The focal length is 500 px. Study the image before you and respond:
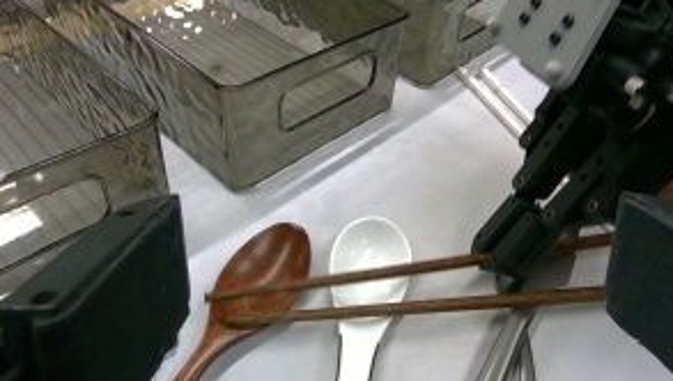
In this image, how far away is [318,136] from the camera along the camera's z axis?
1.094 ft

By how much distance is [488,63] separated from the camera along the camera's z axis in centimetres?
44.6

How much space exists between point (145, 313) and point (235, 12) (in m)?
0.451

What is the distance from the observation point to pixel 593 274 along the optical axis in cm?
27.8

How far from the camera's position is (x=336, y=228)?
29.4 centimetres

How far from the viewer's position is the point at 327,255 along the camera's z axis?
0.914ft

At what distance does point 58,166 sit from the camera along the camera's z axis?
212mm

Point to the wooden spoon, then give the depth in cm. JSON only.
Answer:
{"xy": [269, 260], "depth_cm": 25.4}

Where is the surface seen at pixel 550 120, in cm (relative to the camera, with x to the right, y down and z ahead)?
(10.8, -3.5, 24.5)

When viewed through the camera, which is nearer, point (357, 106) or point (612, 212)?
point (612, 212)

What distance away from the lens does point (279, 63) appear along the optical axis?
42.1 cm

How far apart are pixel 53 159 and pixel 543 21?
205 millimetres

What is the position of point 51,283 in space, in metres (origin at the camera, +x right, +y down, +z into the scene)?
(-0.036, 0.012, 0.065)

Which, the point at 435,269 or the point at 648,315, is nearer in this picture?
the point at 648,315

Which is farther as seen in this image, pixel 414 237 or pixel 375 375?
pixel 414 237

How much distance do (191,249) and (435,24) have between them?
23.7 cm

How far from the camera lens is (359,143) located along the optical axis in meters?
0.352

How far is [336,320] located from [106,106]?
0.574 feet
